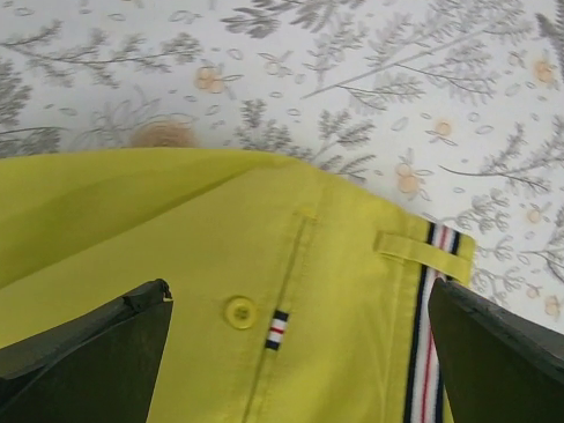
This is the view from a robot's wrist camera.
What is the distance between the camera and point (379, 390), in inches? About 8.4 inches
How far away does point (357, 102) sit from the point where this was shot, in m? About 0.288 metres
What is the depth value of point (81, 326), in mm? About 102 millimetres
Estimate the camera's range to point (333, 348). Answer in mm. About 225 millimetres
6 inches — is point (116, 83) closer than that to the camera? Nope
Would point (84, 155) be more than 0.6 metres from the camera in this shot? Nope
